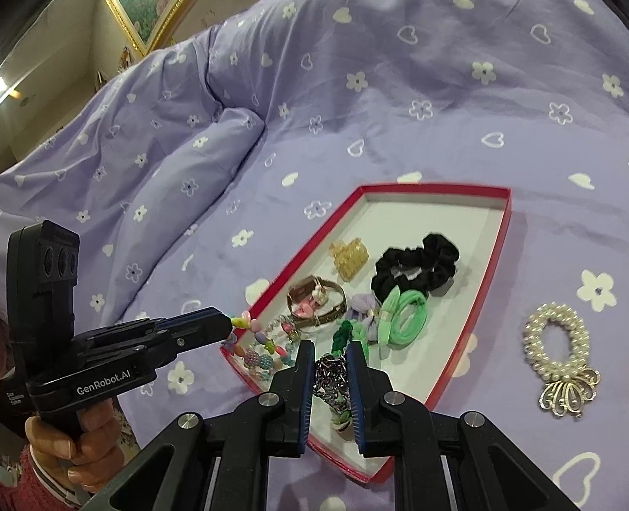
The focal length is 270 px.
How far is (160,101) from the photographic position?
26.12 inches

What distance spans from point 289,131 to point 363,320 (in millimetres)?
537

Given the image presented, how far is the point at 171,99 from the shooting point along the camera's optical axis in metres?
0.689

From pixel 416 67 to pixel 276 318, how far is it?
0.456 metres

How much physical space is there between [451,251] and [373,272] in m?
0.087

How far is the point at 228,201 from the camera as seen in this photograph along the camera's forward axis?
0.600 metres

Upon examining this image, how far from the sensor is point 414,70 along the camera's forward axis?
35.5 cm

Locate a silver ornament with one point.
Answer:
(557, 350)

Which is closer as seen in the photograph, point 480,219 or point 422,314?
point 422,314

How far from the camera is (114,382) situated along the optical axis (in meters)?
0.091

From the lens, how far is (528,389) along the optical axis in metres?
0.114

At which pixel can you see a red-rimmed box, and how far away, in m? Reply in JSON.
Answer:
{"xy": [505, 225], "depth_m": 0.199}

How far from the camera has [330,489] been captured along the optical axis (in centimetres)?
11.9

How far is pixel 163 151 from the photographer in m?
0.685

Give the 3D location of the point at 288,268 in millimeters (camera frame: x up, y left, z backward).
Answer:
(-15, 30, -310)

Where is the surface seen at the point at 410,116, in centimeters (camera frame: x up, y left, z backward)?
(24.2, -16.0, -39.1)

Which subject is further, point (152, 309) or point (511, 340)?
point (152, 309)

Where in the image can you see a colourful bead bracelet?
[244, 322]

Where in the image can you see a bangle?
(317, 303)

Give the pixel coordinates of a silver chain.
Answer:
[331,378]

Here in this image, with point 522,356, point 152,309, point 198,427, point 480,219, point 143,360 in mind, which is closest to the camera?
point 198,427

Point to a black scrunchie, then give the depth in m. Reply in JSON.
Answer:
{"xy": [417, 264], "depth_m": 0.232}

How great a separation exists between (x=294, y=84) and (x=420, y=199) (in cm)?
43.9
